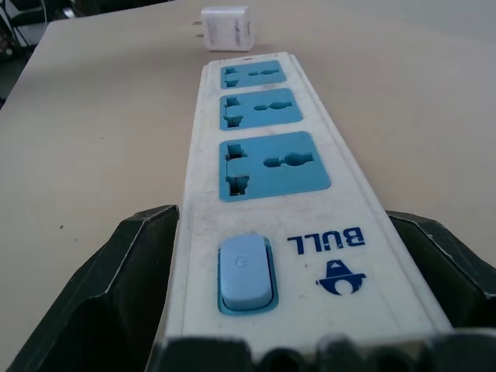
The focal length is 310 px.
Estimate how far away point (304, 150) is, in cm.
10.2
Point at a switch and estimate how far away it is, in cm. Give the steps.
Position in the image: (245, 284)
Edge pixels: (239, 235), (248, 310)
Size in the image = √((248 - 239)² + (310 - 235)²) = 76 px
Actual size ≈ 1.7 cm
Distance from the camera = focal length · actual size / size in the image = 310 · 1.7 / 76 = 6.9 cm
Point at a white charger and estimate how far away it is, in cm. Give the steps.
Position in the image: (228, 30)
Edge pixels: (203, 28), (252, 28)
Size in the image = 252 - 203 = 49 px
Actual size ≈ 4.4 cm
Distance from the camera = focal length · actual size / size in the image = 310 · 4.4 / 49 = 27.8 cm
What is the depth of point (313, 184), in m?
0.090
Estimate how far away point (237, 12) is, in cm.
26.3
